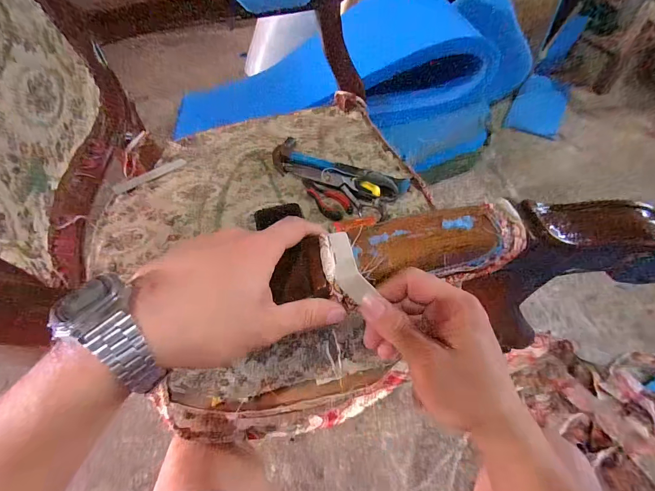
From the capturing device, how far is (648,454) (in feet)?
1.98

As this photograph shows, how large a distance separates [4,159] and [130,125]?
27.6 centimetres

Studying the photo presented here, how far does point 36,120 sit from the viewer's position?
1.465 ft

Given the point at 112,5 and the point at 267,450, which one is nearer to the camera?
the point at 112,5

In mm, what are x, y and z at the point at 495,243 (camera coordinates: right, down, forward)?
(119, -2, 240)

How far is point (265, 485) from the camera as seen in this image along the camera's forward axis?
0.47 metres

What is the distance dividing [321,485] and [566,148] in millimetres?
1435

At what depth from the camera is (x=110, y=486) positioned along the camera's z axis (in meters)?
0.67

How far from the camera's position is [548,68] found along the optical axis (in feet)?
5.62

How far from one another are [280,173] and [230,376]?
1.269 ft

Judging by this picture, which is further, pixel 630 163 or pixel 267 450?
pixel 630 163

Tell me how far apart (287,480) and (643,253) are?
2.273 ft

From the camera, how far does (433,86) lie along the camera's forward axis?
1.22 m

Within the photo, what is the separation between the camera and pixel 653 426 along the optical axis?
63.6cm

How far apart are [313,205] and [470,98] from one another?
2.947ft

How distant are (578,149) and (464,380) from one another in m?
1.49

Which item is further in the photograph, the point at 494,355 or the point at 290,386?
the point at 290,386

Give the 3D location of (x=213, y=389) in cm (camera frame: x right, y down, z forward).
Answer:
(-14.3, 18.1, 42.5)

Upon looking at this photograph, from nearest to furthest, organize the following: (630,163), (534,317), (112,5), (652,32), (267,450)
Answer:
(112,5) < (267,450) < (534,317) < (630,163) < (652,32)

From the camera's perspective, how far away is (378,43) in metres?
1.20

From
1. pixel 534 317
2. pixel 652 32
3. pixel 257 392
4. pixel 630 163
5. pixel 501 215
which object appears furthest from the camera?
pixel 652 32

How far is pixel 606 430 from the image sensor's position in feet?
2.11

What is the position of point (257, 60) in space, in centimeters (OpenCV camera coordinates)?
(-31.4, -82.7, 151.3)
